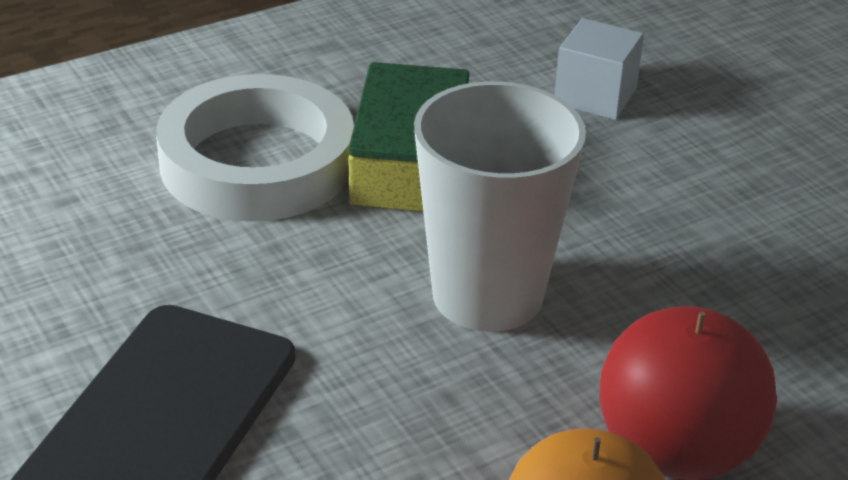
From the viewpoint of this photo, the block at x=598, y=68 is 0.845m away.
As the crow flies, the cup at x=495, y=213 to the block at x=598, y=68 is 0.216m.
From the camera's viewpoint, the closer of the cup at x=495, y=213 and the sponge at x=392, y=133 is the cup.
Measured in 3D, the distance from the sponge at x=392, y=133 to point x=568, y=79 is 0.134m.
